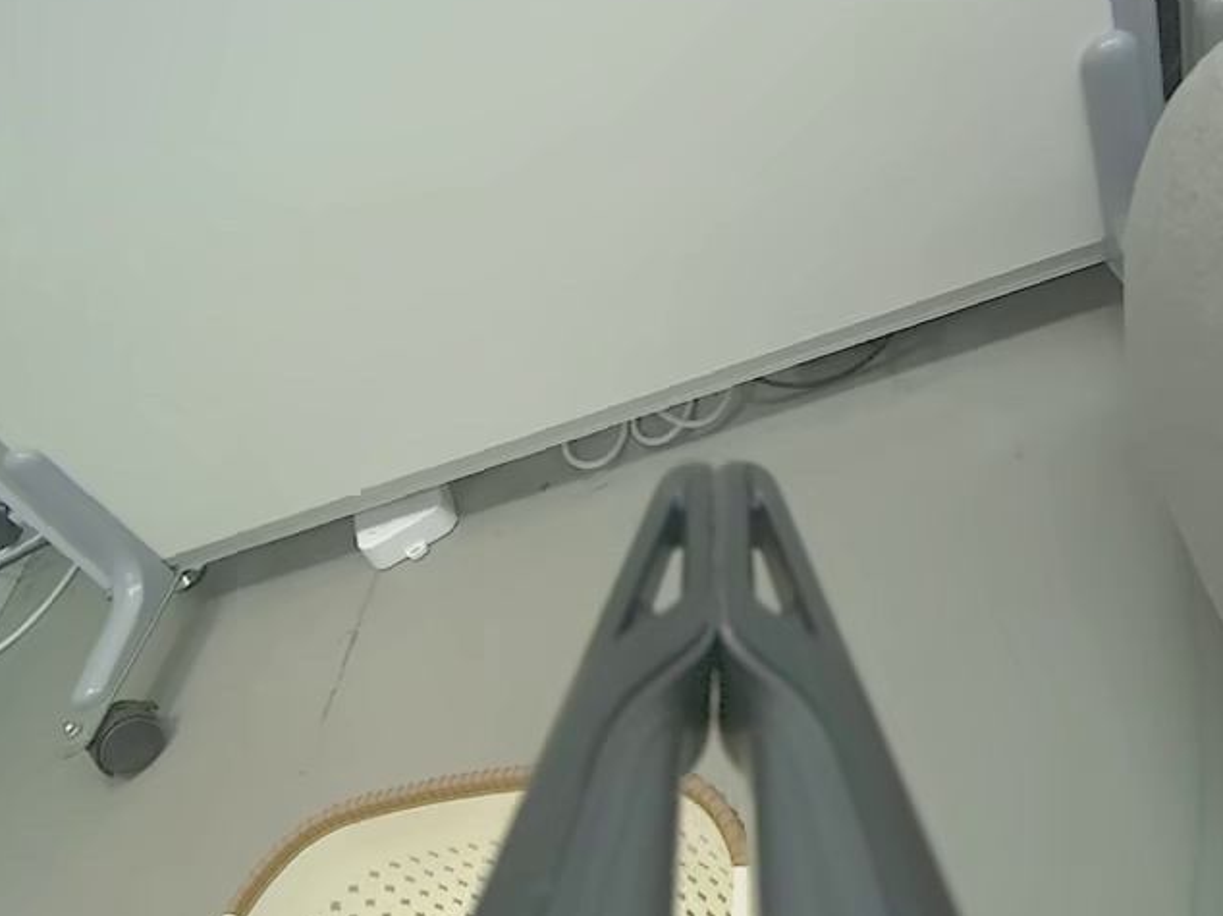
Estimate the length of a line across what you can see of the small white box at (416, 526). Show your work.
True span: about 9.8 cm
Opposite edges: (357, 546), (456, 513)
Apparent span = sqrt((456 - 357)^2 + (546 - 513)^2) = 104 px
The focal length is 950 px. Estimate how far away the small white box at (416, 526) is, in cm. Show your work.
Distance = focal length * true span / apparent span = 950 * 9.8 / 104 = 89.5 cm
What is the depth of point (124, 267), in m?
0.71
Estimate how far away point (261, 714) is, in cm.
82.3
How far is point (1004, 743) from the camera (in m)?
0.56
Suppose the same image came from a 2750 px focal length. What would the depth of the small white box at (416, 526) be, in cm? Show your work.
Distance = focal length * true span / apparent span = 2750 * 9.8 / 104 = 259.1 cm
